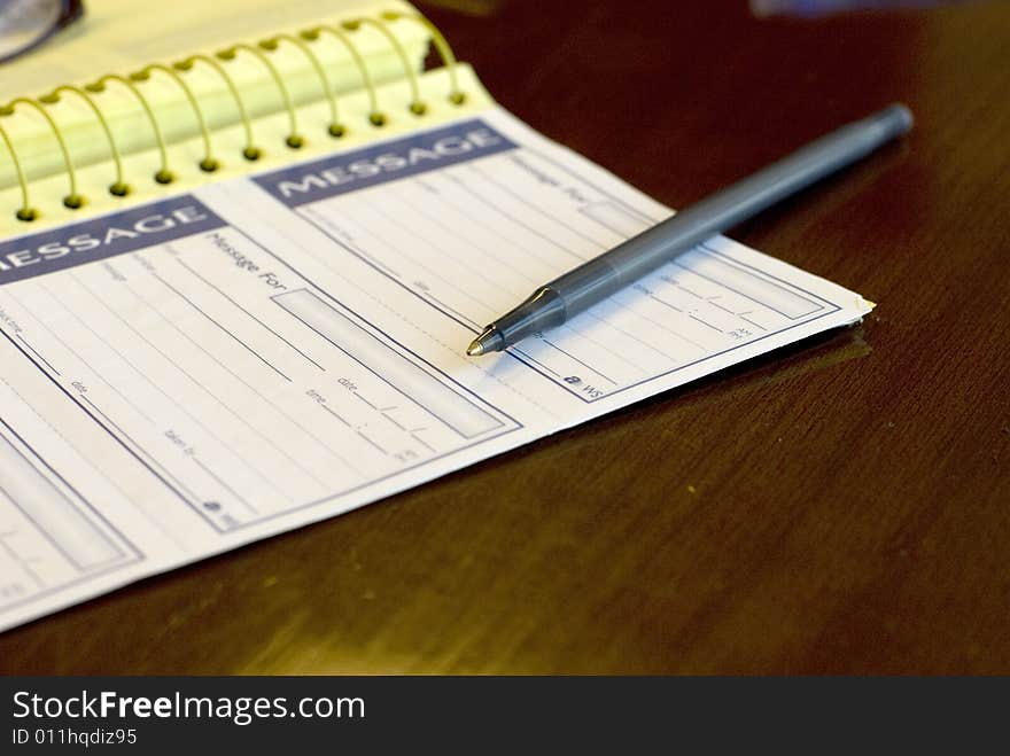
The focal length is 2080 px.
| the ballpoint pen camera distance | 47.5 cm |
| point (131,376) camera distance | 43.2 cm |
| point (841,581) camera distance | 39.5 cm |
| point (359,30) camera distance | 53.9 cm |
| point (300,303) camera distance | 45.9 cm |
